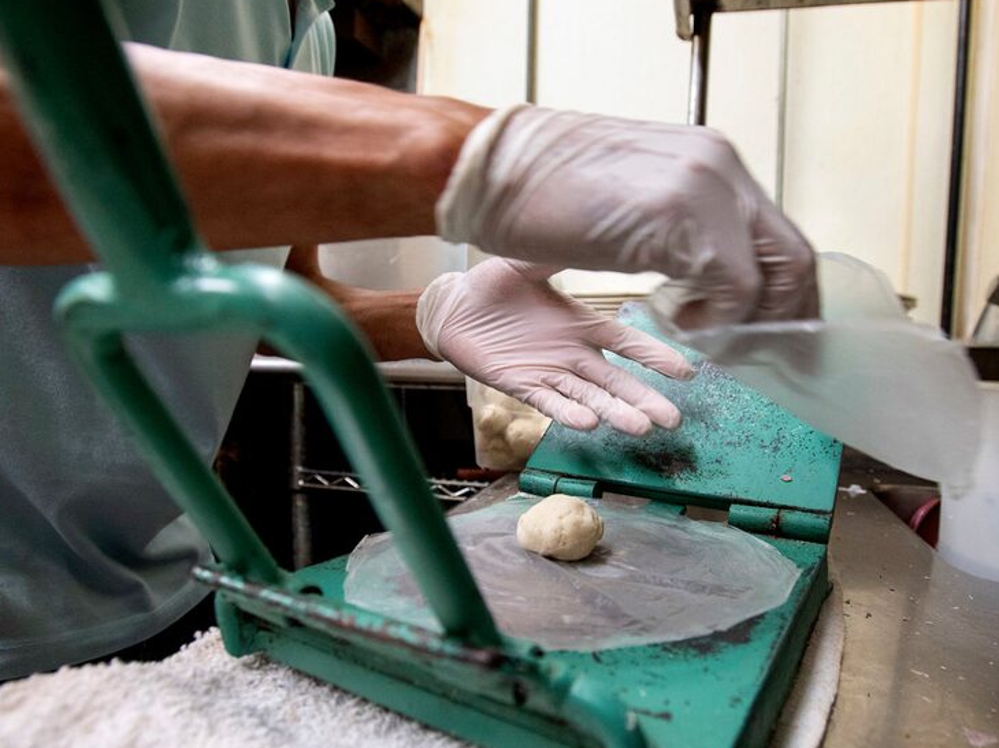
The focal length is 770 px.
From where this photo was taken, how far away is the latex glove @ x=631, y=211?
Approximately 30.3 cm
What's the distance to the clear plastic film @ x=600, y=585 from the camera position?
Approximately 35.8 cm
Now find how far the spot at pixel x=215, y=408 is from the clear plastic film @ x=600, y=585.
Approximately 27.2 cm
